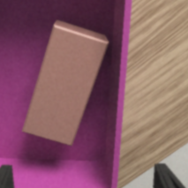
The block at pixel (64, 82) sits 21 centimetres from the camera.
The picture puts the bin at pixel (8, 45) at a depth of 23 centimetres.
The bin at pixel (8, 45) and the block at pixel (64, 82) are 6 centimetres apart.
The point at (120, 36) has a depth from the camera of 19 centimetres.
